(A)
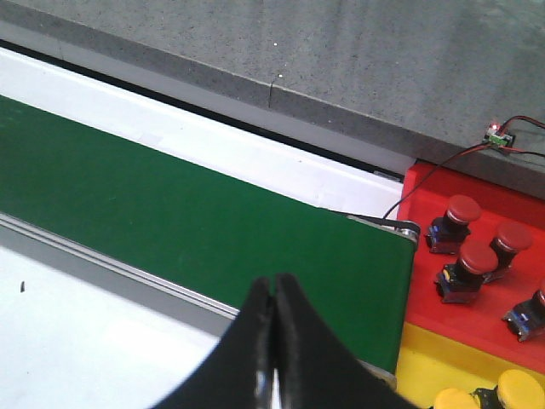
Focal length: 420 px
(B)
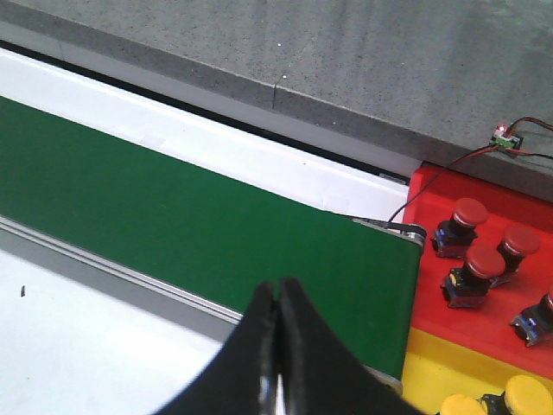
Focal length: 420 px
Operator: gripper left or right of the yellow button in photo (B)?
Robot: left
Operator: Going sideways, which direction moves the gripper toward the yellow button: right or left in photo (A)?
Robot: right
